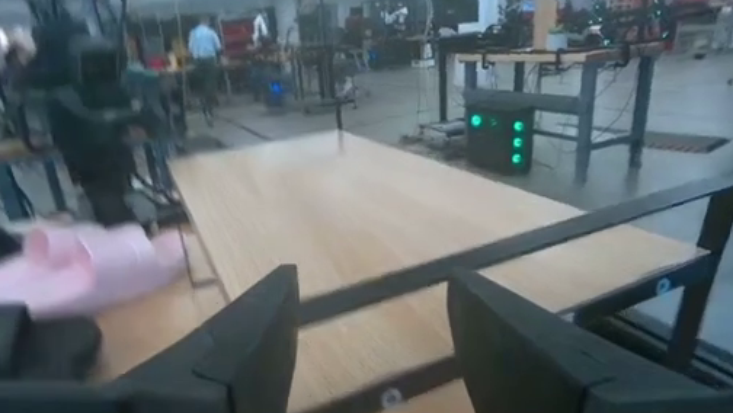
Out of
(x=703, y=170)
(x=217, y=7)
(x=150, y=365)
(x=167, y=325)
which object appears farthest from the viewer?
(x=217, y=7)

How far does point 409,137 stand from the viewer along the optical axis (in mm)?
4273

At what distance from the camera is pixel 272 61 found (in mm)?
4816

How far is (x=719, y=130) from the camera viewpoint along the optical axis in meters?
4.138

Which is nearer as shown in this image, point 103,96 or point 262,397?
point 262,397

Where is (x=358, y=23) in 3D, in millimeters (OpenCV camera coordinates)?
(-90, -1840, 4836)

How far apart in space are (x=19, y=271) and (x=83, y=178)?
159 millimetres

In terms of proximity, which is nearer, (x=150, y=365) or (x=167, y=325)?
(x=150, y=365)

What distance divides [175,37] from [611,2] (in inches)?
149.50

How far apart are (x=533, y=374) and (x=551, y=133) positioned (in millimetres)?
3874

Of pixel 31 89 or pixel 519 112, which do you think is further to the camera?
pixel 519 112

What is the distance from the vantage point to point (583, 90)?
10.945 ft

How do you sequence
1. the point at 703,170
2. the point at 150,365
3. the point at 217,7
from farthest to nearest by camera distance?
the point at 217,7, the point at 703,170, the point at 150,365

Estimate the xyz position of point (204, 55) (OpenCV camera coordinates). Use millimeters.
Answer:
(-1630, -1508, 4690)

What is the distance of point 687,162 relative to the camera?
3.507 metres

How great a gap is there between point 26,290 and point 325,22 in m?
4.717

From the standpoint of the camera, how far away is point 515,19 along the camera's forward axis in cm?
382.1

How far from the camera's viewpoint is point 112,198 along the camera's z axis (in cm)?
67.5

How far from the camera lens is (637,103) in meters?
3.599

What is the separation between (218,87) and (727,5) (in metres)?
4.700

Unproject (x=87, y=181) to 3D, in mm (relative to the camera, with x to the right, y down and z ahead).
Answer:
(-394, -36, 646)

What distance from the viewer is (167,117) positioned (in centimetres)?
58.1

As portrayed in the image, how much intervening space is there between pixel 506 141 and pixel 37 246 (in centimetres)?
341.7
